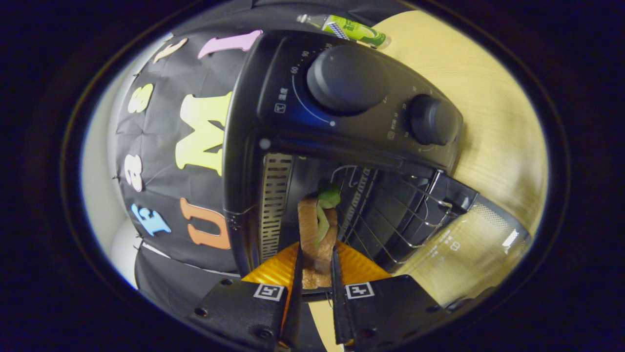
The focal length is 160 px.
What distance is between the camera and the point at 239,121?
2.39 inches

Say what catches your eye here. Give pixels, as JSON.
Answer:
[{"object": "wooden table", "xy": [488, 122]}]

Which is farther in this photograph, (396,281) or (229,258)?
(229,258)

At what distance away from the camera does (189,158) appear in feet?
1.63

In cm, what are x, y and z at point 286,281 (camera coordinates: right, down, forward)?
(-1.8, 6.7, 7.7)

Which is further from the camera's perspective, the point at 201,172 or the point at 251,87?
the point at 201,172

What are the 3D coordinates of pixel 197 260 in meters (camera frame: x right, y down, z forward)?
(-0.765, 0.571, 0.683)

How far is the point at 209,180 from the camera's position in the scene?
53.1 cm

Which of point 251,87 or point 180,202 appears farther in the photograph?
point 180,202

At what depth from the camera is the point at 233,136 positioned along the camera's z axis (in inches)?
2.48

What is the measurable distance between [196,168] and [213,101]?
0.31m

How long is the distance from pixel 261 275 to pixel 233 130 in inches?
3.78

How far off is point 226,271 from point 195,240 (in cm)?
29.0

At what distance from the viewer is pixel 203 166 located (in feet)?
1.69

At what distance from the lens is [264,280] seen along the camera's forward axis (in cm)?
7.6

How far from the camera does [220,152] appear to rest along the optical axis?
19.71 inches

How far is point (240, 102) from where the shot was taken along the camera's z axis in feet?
0.19

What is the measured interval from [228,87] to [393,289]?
0.69 m
